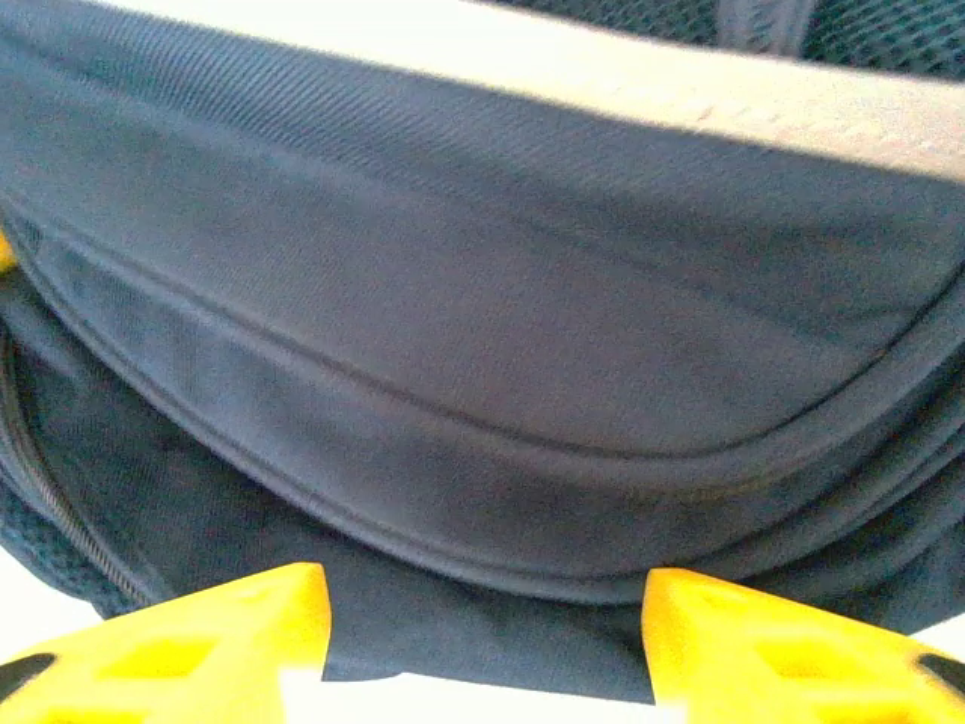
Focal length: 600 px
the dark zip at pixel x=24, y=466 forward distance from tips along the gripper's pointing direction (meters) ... 0.05
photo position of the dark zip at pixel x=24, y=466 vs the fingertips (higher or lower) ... higher
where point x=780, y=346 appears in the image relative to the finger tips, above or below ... above
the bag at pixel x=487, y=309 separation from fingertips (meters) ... 0.05
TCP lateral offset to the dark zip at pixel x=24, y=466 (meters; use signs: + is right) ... -0.12
